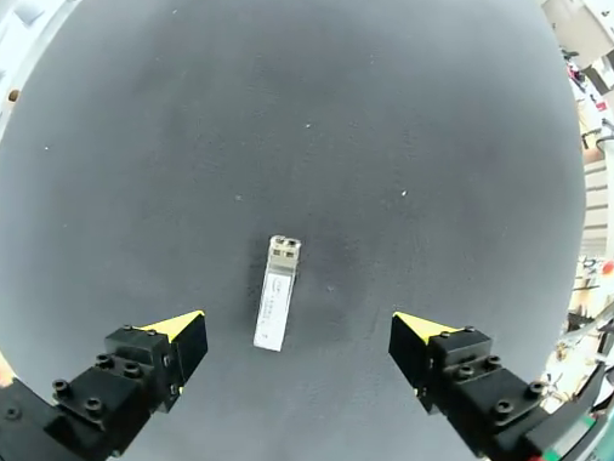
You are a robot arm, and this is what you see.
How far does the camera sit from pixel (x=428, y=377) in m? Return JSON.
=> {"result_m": 0.071}
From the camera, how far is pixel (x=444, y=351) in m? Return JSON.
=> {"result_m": 0.066}
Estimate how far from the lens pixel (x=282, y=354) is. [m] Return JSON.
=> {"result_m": 0.126}
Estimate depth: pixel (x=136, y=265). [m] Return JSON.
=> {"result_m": 0.127}
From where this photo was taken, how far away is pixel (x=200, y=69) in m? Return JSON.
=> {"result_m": 0.131}
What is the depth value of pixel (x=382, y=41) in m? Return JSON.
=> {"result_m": 0.132}
